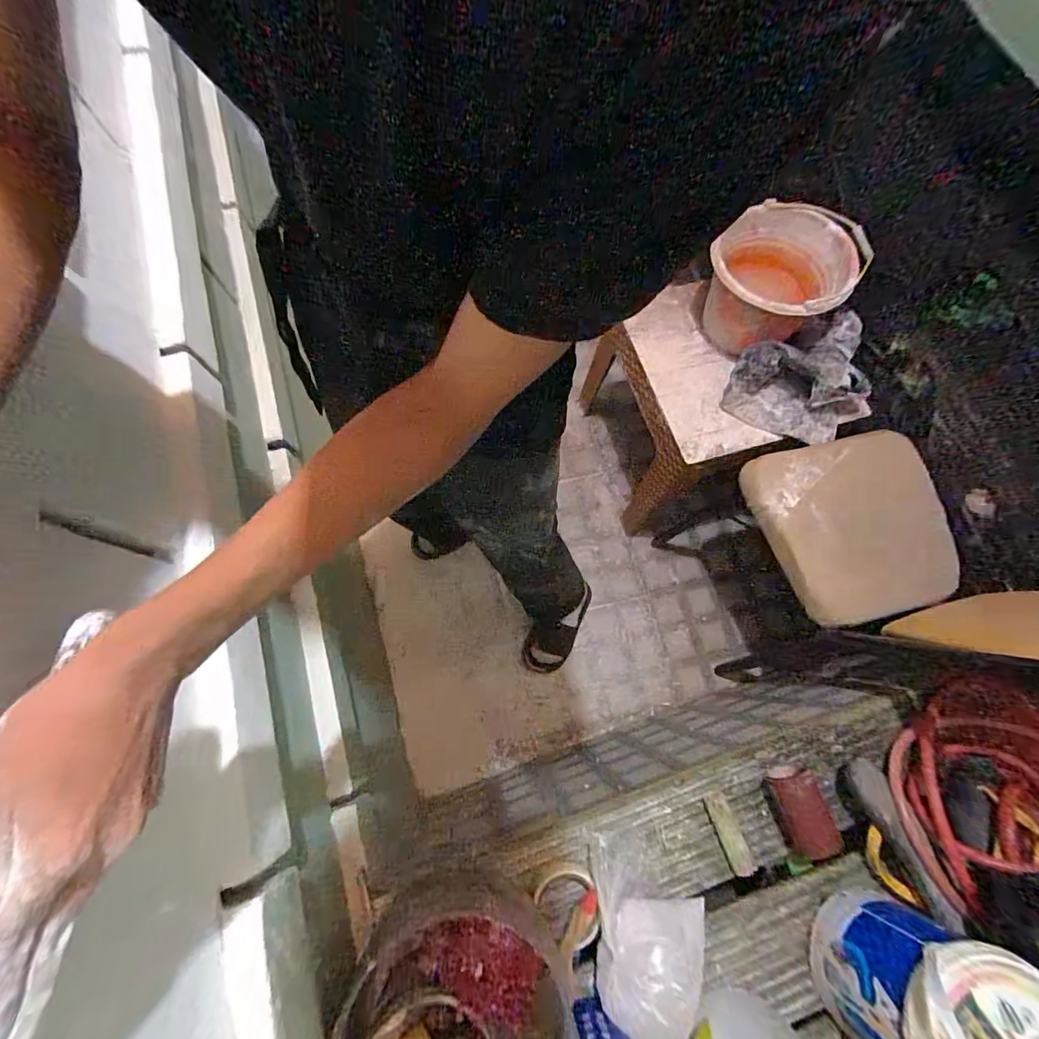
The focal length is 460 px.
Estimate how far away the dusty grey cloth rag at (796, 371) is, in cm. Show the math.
Endpoints: (724, 389), (871, 388)
Real span ≈ 29.8 cm
Span in the image = √((871 - 724)² + (389 - 388)²) = 147 px
Distance = focal length × real span / span in the image = 460 × 29.8 / 147 = 93.3 cm
